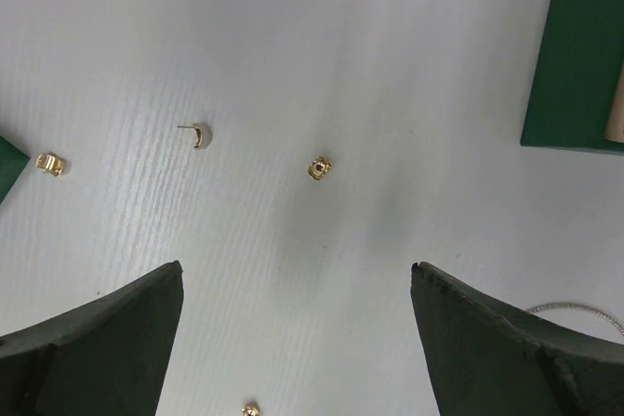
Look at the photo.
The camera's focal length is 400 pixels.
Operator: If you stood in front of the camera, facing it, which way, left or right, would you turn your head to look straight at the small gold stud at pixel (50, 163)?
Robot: right
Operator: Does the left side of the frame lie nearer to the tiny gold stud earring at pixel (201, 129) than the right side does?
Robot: yes
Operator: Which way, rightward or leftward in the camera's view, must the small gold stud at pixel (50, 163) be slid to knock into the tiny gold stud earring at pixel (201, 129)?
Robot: rightward
